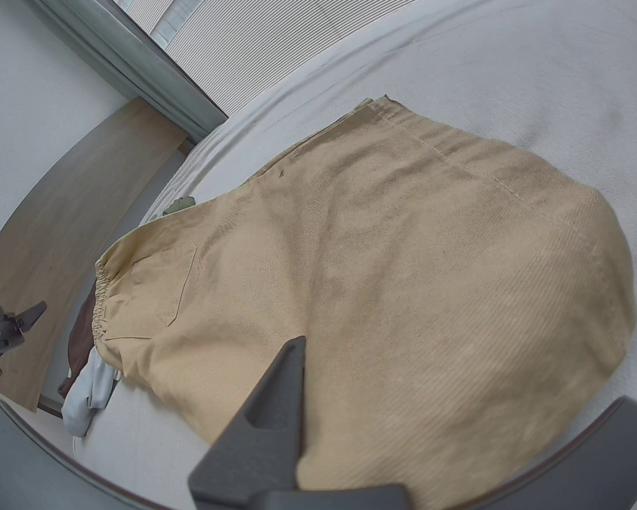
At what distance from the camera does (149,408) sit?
179 mm

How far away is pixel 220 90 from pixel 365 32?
849mm

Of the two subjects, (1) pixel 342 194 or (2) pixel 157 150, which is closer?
(1) pixel 342 194

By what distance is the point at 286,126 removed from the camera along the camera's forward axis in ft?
1.067

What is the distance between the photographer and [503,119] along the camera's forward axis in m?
0.104

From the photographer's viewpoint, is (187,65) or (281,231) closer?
(281,231)

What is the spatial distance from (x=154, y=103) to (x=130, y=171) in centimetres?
44.3

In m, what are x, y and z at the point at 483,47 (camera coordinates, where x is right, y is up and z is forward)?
(0.178, 0.206, 0.144)

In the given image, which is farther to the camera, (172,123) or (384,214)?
(172,123)

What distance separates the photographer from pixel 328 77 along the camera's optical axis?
1.157 feet

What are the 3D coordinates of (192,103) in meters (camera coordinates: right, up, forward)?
(-0.669, 0.786, 0.934)

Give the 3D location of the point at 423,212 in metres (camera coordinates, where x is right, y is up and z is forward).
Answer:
(0.060, 0.023, 0.121)

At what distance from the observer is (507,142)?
0.333 feet

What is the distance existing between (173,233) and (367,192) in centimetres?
29.3

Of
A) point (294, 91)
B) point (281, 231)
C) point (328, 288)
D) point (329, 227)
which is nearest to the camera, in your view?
point (328, 288)

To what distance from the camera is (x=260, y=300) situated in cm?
16.0

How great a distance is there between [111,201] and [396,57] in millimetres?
1123

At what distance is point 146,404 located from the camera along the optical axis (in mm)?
185

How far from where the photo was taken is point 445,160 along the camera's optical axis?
129mm

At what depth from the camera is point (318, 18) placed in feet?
2.179

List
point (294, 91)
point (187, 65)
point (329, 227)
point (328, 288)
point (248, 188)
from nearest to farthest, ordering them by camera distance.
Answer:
point (328, 288) → point (329, 227) → point (248, 188) → point (294, 91) → point (187, 65)

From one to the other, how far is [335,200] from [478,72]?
0.576ft

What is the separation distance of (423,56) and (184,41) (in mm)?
1261
